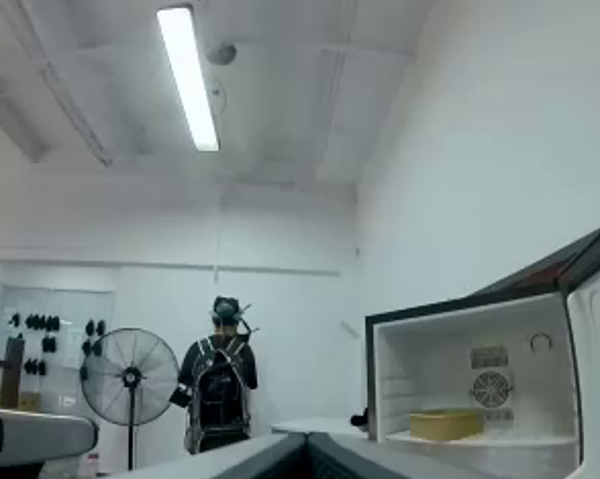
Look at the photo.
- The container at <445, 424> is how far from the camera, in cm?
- Approx. 45.2 cm.
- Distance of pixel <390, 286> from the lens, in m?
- Approx. 2.165 m.
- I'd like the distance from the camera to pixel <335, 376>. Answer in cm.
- Approx. 264.2 cm.
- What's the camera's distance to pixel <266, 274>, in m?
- Approx. 3.036 m.
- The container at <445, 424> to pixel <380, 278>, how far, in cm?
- Approx. 199.4 cm.
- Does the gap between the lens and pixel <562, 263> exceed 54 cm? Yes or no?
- Yes.
